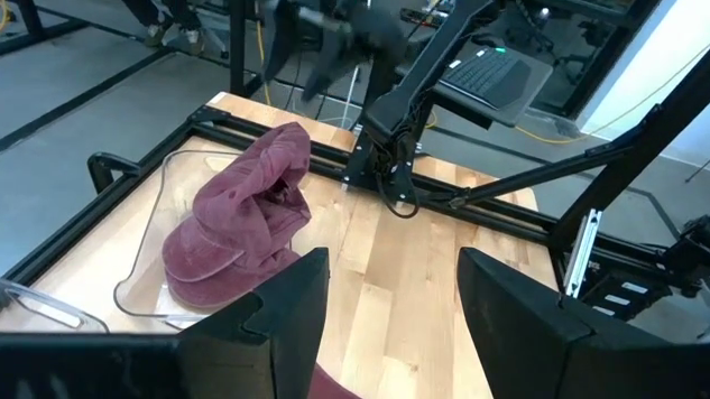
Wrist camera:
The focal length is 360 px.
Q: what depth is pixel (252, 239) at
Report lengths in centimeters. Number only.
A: 38.3
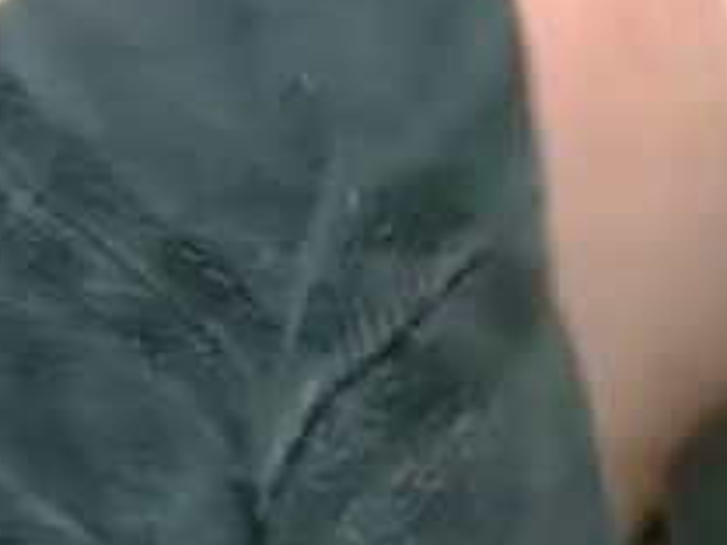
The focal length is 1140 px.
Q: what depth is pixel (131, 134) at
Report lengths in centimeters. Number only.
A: 10.8
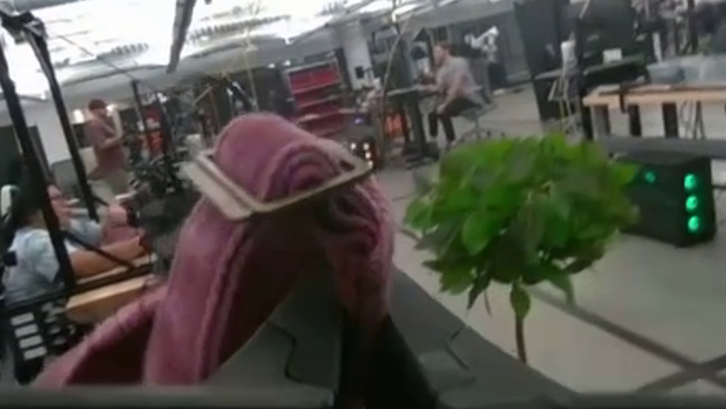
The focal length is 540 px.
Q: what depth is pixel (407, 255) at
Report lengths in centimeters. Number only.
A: 365.1
